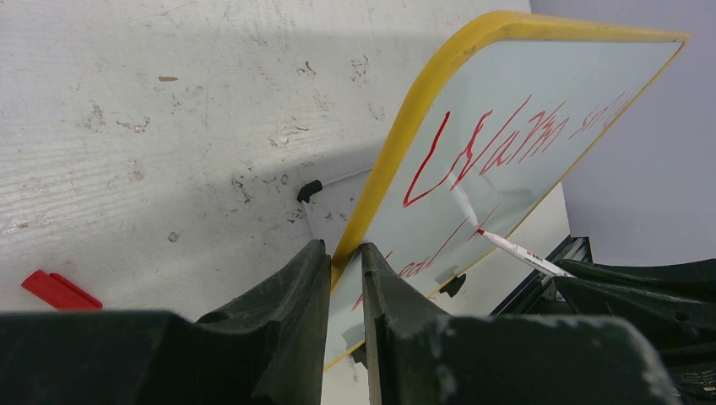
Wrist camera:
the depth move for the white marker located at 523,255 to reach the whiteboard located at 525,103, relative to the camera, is closer
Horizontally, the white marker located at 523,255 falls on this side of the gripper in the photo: right
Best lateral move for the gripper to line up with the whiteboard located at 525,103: right.
